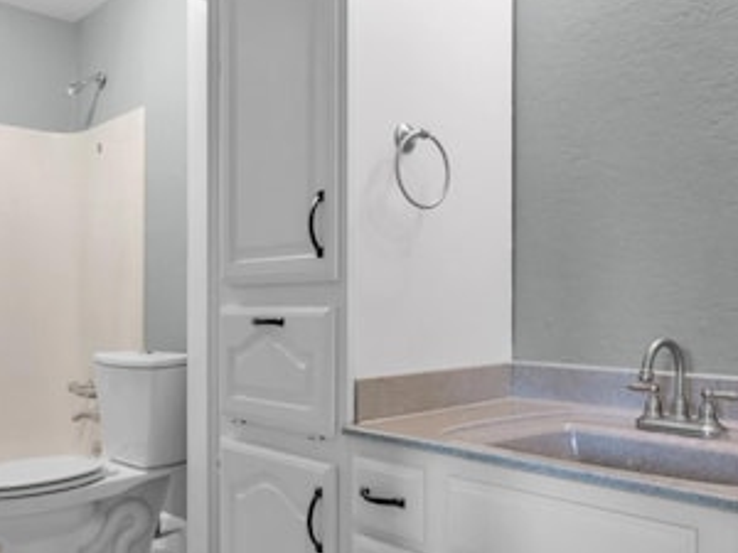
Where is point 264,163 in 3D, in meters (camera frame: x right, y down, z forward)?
(-0.24, -0.26, 1.65)

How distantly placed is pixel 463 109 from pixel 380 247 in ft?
1.50

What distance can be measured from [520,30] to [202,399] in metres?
1.65

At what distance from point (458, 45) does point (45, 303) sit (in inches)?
109

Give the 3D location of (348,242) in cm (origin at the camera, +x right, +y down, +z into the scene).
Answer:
(-4, -7, 144)

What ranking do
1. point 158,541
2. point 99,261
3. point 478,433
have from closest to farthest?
1. point 478,433
2. point 158,541
3. point 99,261

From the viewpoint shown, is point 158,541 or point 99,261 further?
point 99,261

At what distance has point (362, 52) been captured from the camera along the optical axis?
4.86 ft

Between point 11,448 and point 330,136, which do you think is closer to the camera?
point 330,136

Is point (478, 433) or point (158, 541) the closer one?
point (478, 433)

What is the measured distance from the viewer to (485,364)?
1.74 metres

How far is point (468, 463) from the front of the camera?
1.20 m

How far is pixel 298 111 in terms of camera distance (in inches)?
61.6

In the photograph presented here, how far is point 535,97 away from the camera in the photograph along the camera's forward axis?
1804 mm

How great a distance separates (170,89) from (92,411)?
1611 millimetres

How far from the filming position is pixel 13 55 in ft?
11.8

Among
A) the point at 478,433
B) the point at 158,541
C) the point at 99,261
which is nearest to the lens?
the point at 478,433

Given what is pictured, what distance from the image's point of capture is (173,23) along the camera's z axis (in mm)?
3121

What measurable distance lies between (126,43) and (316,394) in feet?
8.51

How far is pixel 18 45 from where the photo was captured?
363 centimetres

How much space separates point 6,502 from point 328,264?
1.52 meters

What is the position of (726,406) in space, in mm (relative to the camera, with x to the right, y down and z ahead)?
(756, 277, 1440)

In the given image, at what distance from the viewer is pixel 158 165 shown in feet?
10.4
